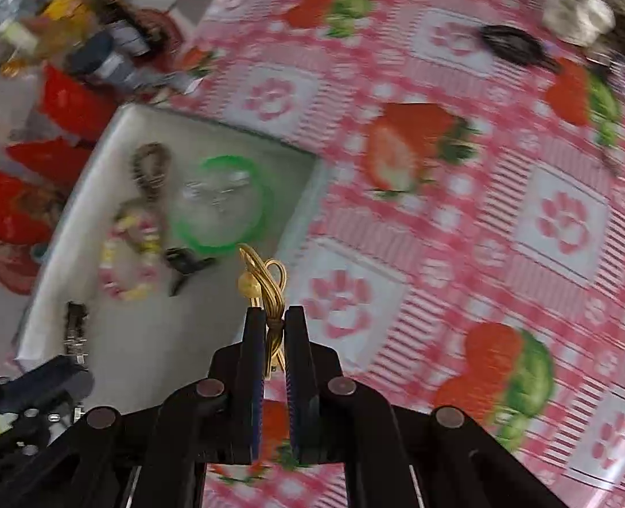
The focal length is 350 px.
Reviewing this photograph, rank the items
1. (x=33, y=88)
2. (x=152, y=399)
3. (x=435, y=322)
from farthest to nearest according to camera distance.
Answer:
(x=33, y=88)
(x=152, y=399)
(x=435, y=322)

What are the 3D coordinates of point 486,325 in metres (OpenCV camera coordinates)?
(0.116, 0.048, 0.211)

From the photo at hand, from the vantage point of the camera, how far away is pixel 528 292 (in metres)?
0.207

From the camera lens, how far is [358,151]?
0.828 ft

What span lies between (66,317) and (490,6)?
0.501 m

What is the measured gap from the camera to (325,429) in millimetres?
71

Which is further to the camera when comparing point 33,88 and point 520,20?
point 33,88

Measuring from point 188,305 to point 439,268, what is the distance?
0.599ft

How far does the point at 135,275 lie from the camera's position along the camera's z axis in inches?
10.57

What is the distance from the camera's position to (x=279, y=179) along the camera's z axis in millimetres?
254

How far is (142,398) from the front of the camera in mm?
249

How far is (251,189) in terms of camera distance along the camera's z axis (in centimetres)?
25.9

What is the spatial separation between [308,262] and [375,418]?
18.2 cm

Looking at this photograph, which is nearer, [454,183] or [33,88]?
[454,183]

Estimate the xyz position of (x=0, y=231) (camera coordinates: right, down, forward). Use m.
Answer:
(-0.454, -0.025, 0.367)

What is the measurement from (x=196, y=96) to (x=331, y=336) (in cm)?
25.0

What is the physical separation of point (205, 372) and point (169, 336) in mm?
41

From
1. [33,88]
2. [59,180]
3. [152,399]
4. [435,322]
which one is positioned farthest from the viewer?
[33,88]

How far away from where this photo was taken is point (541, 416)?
0.188 m

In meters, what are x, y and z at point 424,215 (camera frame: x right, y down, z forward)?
(0.077, -0.025, 0.233)

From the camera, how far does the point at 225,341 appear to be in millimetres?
244

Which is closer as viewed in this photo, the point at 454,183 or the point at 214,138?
the point at 454,183

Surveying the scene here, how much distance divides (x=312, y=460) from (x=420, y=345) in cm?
16.7
